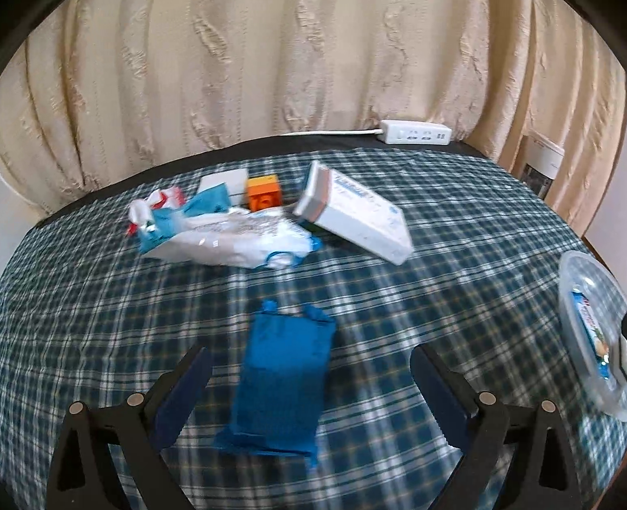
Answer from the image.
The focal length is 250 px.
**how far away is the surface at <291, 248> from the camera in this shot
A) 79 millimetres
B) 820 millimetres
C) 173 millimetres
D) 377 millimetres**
C

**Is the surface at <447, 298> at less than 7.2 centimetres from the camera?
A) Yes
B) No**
B

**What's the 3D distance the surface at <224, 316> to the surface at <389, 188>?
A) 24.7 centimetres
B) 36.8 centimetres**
A

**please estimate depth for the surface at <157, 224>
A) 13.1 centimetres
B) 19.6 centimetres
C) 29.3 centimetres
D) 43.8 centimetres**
B

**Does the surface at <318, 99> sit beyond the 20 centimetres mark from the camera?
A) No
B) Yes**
B

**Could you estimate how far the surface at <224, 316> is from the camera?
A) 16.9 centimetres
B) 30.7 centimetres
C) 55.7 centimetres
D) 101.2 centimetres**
A

